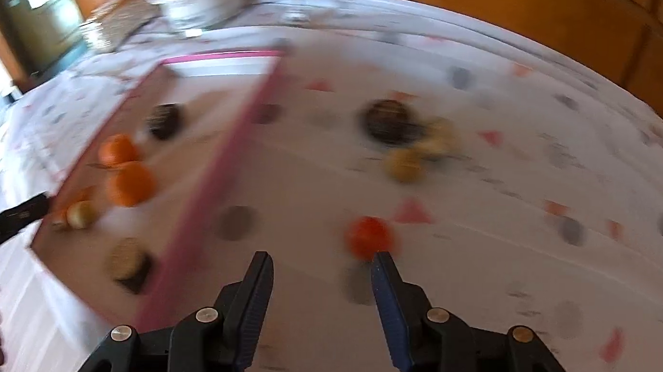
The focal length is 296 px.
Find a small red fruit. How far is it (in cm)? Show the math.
Pixel: (369, 237)
Edge pixels: (347, 247), (390, 228)
Size in the image = √((390 − 347)² + (247 − 228)²) = 47 px
Physical size ≈ 3.2 cm
Depth = focal length × physical size / size in the image = 296 × 3.2 / 47 = 20.2 cm
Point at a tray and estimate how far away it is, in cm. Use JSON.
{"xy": [213, 181], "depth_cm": 22.0}
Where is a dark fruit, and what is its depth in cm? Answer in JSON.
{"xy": [388, 121], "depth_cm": 24.6}
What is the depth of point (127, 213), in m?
0.23
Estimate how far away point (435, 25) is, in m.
0.36
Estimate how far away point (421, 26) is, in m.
0.36
